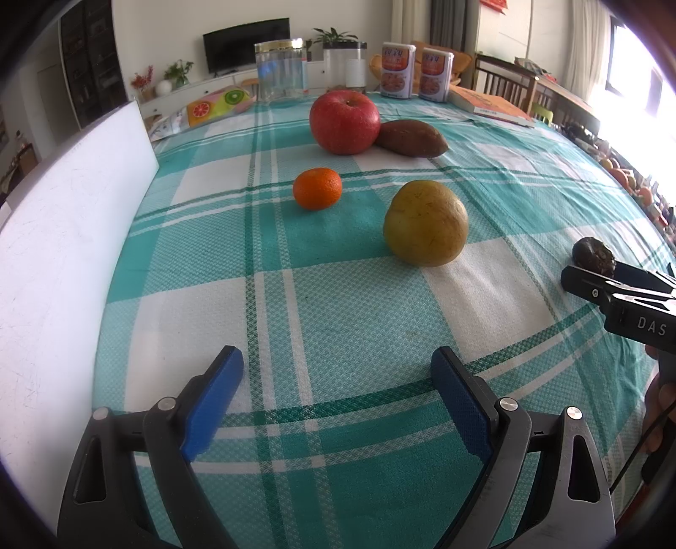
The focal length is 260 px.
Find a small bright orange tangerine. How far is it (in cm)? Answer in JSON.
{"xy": [317, 188], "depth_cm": 16.3}
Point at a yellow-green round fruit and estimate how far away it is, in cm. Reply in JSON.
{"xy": [426, 223], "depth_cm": 11.7}
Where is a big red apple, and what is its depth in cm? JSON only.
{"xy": [344, 121], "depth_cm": 19.5}
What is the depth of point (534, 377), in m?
0.100
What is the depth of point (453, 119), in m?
0.343
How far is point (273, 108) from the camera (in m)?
0.359
